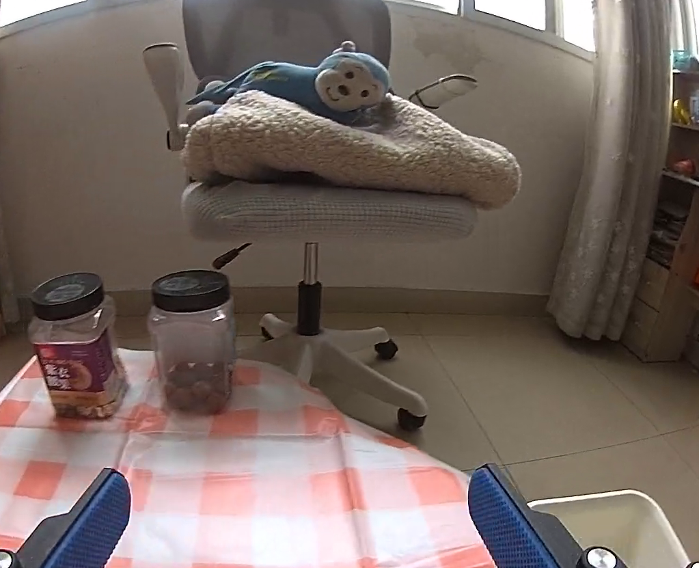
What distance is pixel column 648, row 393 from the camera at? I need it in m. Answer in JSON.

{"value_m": 1.125}

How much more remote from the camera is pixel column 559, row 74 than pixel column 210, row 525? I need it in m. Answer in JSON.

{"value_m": 0.980}

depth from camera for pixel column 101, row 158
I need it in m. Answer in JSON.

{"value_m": 1.123}

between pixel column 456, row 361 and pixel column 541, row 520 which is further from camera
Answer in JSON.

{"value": "pixel column 456, row 361"}

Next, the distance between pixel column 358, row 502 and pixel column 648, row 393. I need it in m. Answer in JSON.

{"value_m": 1.264}

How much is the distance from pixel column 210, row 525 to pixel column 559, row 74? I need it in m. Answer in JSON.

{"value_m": 1.704}

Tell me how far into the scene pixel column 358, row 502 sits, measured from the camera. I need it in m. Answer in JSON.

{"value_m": 0.375}

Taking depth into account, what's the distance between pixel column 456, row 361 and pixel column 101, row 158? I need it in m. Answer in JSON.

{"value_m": 1.258}

